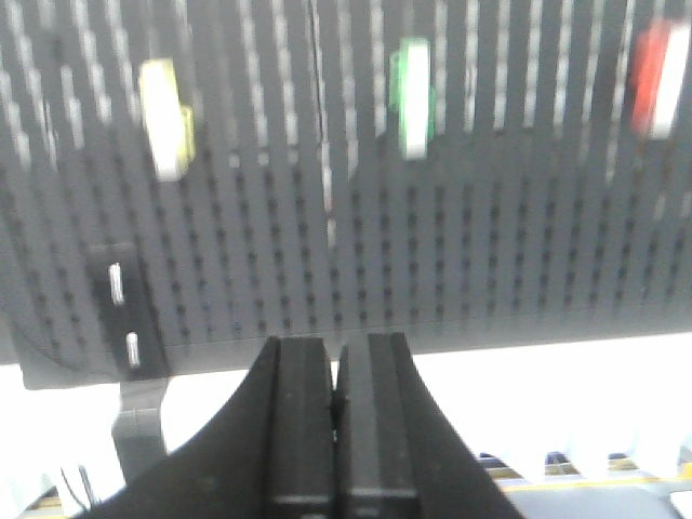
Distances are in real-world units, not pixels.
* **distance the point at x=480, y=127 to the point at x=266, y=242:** 0.135 m
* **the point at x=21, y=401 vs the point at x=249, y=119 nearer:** The point at x=249, y=119
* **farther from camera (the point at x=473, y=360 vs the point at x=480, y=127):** The point at x=473, y=360
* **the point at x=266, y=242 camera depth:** 0.308 m
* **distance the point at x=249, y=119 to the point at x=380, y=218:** 0.091 m
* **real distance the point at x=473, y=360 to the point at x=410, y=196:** 0.116 m
